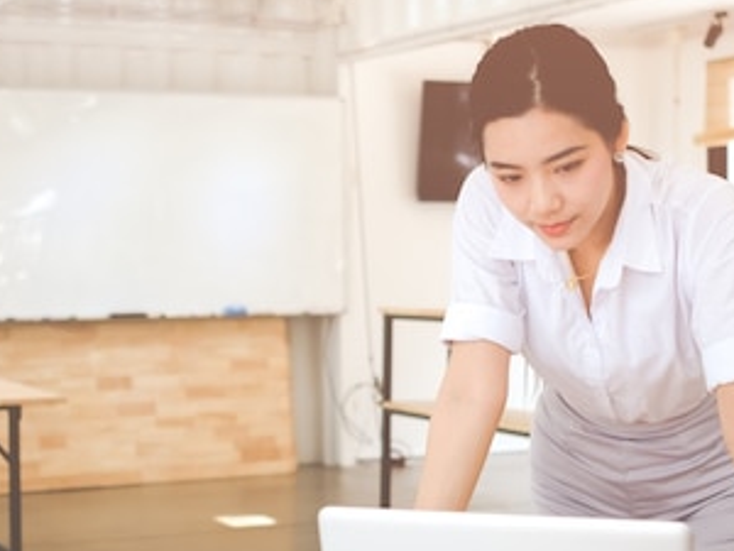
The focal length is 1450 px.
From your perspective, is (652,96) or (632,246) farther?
(652,96)

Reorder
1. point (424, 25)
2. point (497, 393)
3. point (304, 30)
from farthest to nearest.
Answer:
point (304, 30) → point (424, 25) → point (497, 393)

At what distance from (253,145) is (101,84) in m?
0.98

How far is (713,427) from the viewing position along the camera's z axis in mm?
2197

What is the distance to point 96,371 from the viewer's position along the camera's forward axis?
8405 millimetres

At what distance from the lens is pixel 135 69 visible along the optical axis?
8.69 metres

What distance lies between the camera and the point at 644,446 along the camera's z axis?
2.21 m

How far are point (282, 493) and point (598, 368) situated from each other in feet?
20.2

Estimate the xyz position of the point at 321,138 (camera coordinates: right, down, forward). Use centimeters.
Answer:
(-28, -85, 899)

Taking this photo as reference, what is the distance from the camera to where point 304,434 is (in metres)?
9.25

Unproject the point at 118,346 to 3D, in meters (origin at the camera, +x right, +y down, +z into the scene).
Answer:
(-1.47, 0.42, 8.49)

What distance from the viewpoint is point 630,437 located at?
7.29 ft

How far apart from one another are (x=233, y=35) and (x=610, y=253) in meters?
7.23

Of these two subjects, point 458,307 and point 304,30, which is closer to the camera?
point 458,307

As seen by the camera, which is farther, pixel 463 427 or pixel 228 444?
pixel 228 444

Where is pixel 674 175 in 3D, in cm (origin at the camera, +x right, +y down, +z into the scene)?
(41, -13, 198)

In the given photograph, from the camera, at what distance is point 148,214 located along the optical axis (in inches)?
331

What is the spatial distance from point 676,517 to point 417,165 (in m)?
7.43

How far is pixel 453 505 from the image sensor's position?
1.95 metres

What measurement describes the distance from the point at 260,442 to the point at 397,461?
35.3 inches

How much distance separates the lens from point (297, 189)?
29.2 ft

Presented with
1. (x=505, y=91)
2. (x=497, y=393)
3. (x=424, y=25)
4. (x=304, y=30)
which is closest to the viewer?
(x=505, y=91)

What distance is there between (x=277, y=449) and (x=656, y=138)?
3.54 metres
